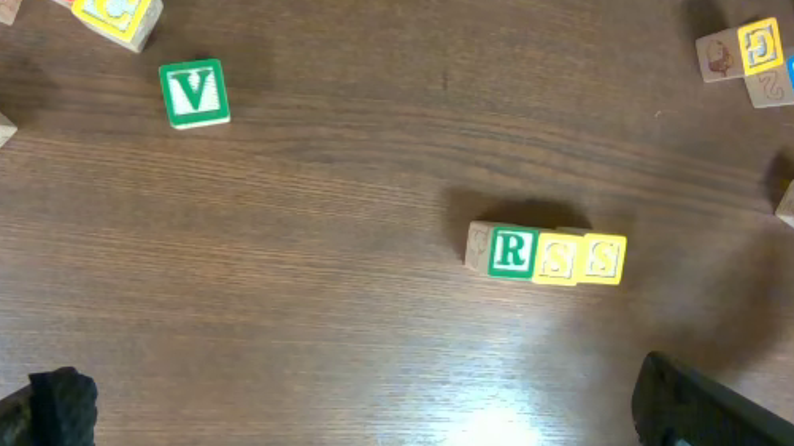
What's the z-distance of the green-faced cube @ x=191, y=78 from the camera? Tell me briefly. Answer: The camera is separated from the green-faced cube @ x=191, y=78 by 25.7 centimetres.
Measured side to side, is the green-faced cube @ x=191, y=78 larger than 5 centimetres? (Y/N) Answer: N
